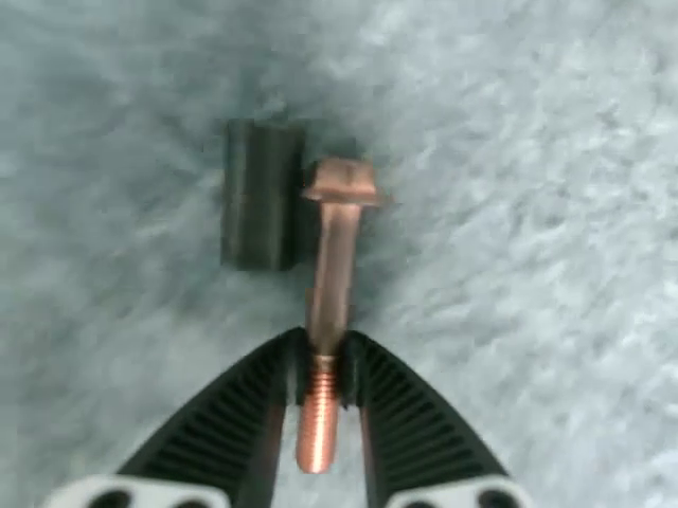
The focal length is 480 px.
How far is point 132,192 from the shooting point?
0.127m

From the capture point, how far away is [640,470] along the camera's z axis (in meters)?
0.131

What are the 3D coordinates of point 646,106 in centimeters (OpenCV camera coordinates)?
(7.3, -3.6, 11.8)

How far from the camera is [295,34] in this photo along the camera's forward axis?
0.390ft

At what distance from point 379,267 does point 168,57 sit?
76mm

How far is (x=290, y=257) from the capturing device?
12.1cm

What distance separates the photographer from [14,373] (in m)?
0.137

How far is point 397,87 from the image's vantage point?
0.393 feet

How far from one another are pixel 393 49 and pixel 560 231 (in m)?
0.063

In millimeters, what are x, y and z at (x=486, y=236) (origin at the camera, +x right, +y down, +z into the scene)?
(35, -5, 124)

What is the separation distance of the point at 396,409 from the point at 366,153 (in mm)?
63

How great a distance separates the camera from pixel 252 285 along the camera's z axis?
12.9 centimetres

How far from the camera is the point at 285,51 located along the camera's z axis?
0.393 ft

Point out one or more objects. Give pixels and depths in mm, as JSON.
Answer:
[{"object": "sleeve", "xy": [262, 196], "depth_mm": 114}, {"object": "grey carpet", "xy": [551, 158], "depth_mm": 121}]

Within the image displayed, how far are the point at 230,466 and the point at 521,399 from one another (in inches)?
3.26
